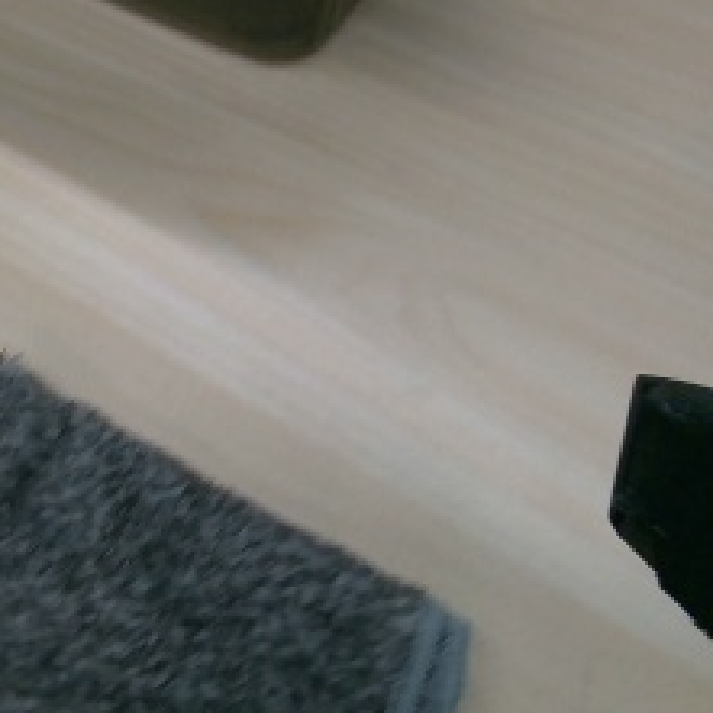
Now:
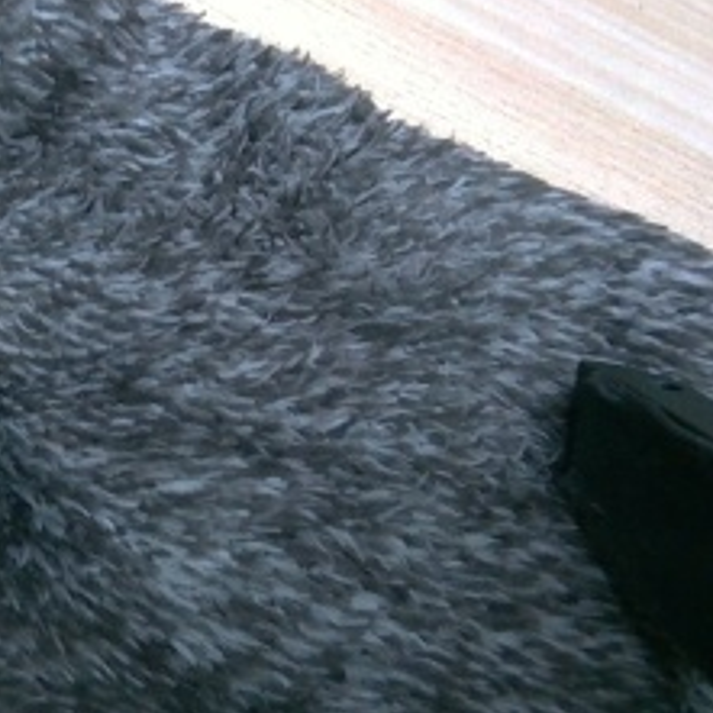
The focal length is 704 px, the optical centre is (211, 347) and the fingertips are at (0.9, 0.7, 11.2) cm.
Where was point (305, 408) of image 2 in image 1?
[145, 672]
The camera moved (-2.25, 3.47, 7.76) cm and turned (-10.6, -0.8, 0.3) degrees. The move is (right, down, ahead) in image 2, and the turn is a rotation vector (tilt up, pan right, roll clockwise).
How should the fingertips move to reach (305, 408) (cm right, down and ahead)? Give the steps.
Same point in image 1: (145, 672)
Lens distortion: small
Without the rotation = (145, 672) rotated by (10.6, 0.8, -0.3) degrees = (160, 525)
Disparity in x = 160 - 305 = -145 px
Pixels from centre = 160 - 211 = -51 px
Depth = (focal length × move right - pixels from centre × move ahead) / disparity = (704 × (-2.25) - (-51) × 7.76) / (-145) = (-1584 - (-395.76)) / (-145) = -1188.24 / (-145) = 8.2 cm
Right of the camera = (x - centre x) × depth / focal length = (305 - 211) × 8.2 / 704 = 1.1 cm
Down from the camera = (y - centre y) × depth / focal length = (408 - 347) × 8.2 / 704 = 0.7 cm
Offset = (right, down, depth) - fingertips = (1.1, 0.7, 8.2) - (0.9, 0.7, 11.2) = (0.2, 0.0, -3.0) cm
Between the fingers? maybe
